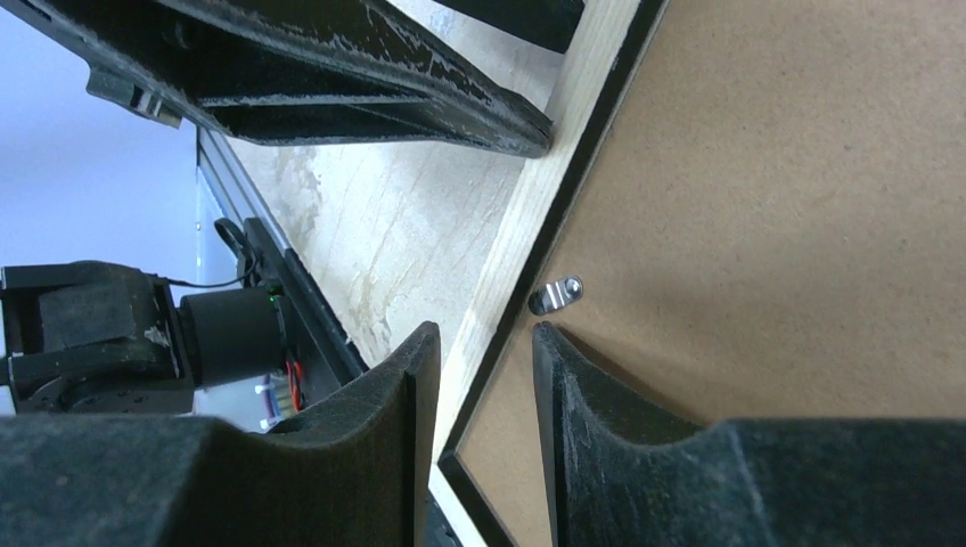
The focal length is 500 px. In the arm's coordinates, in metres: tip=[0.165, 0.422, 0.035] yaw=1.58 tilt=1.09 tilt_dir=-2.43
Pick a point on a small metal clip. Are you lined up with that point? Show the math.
Small metal clip: at (558, 293)
Where the gripper would land, going straight down: (513, 327)
Error right in the image ~ 0.014 m
Error up in the image ~ 0.012 m
Image right, in the arm's axes = (cos(yaw), sin(yaw)) = (cos(1.58), sin(1.58)) = (-0.009, 1.000)
Image up, in the arm's axes = (-sin(yaw), cos(yaw)) = (-1.000, -0.009)
Move = error right * image right + error up * image up = 0.014 * (-0.009, 1.000) + 0.012 * (-1.000, -0.009) = (-0.012, 0.014) m
New position = tip + move = (0.165, 0.422) + (-0.012, 0.014) = (0.153, 0.436) m
Distance to move = sqrt((-0.012)**2 + 0.014**2) = 0.018 m
Lined up (within 0.02 m)? 0.018 < 0.02, so yes
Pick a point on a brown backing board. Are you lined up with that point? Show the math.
Brown backing board: at (762, 239)
Where the gripper would land, going straight down: (513, 327)
Error right in the image ~ 0.069 m
Error up in the image ~ 0.030 m
Image right, in the arm's axes = (cos(yaw), sin(yaw)) = (cos(1.58), sin(1.58)) = (-0.009, 1.000)
Image up, in the arm's axes = (-sin(yaw), cos(yaw)) = (-1.000, -0.009)
Move = error right * image right + error up * image up = 0.069 * (-0.009, 1.000) + 0.030 * (-1.000, -0.009) = (-0.031, 0.069) m
New position = tip + move = (0.165, 0.422) + (-0.031, 0.069) = (0.134, 0.491) m
Distance to move = sqrt((-0.031)**2 + 0.069**2) = 0.076 m
Lined up (within 0.02 m)? 0.076 >= 0.02, so no
